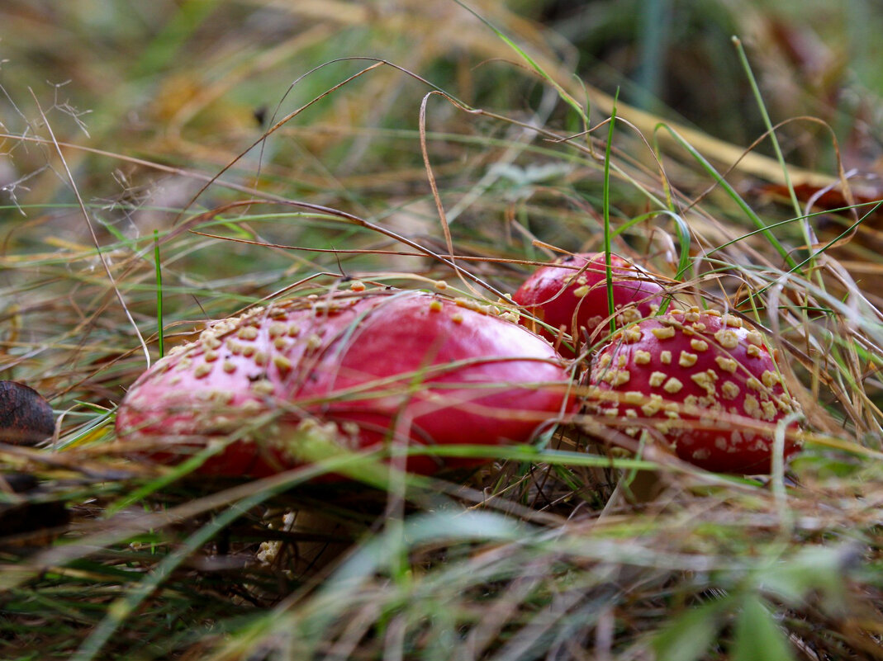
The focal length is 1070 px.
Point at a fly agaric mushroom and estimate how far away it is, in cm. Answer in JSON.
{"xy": [349, 380], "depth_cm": 28.8}
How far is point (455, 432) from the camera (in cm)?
28.3
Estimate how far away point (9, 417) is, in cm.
32.9
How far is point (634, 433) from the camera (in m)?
0.305
